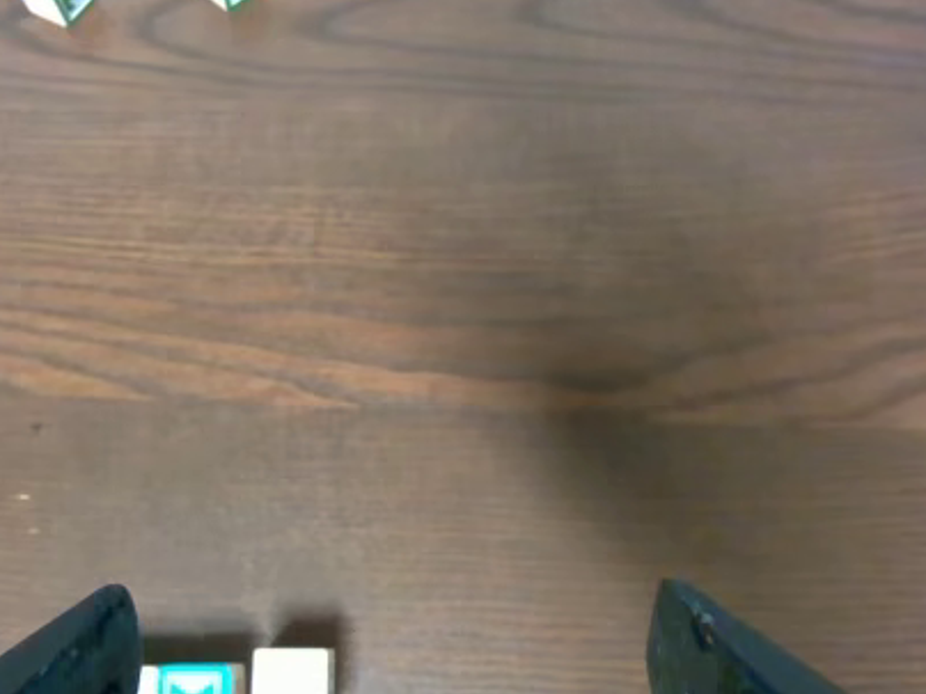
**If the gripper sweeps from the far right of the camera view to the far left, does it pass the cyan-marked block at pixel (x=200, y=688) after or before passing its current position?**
After

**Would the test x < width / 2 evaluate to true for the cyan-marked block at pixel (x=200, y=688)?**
Yes

